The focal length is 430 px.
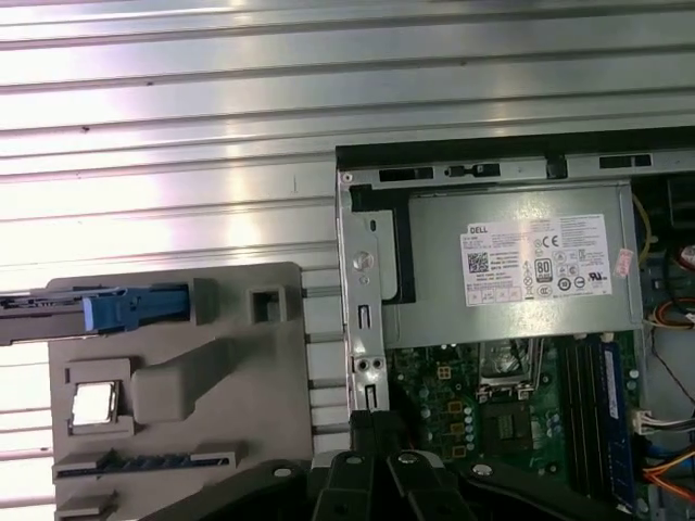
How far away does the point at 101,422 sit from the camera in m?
0.349

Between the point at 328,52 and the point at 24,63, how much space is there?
272mm

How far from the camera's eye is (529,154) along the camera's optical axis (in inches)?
8.42

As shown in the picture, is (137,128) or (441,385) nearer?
(441,385)

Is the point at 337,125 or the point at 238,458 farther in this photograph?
the point at 337,125

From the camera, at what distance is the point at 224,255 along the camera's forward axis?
378 mm

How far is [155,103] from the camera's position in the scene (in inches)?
15.06

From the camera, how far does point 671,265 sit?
12.74 inches

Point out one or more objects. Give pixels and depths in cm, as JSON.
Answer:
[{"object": "table", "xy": [217, 98], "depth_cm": 38.4}, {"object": "chip", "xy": [91, 406], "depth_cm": 35.2}, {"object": "disk", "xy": [109, 308], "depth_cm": 21.8}, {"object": "tray", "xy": [196, 434], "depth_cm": 36.2}]

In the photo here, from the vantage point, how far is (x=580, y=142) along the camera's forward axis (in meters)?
0.213

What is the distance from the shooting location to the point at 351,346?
0.673 ft

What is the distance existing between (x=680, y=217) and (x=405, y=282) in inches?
6.12

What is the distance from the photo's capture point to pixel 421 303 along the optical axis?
0.220 meters

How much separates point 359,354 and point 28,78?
1.309 ft

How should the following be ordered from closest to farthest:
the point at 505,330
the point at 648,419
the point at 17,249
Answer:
the point at 505,330, the point at 648,419, the point at 17,249

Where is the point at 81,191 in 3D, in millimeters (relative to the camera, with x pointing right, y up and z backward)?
(-233, 66, -378)

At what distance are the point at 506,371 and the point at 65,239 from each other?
39.6 centimetres

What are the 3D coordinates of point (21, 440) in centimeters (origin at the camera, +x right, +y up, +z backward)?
(-28.0, -15.1, -36.8)
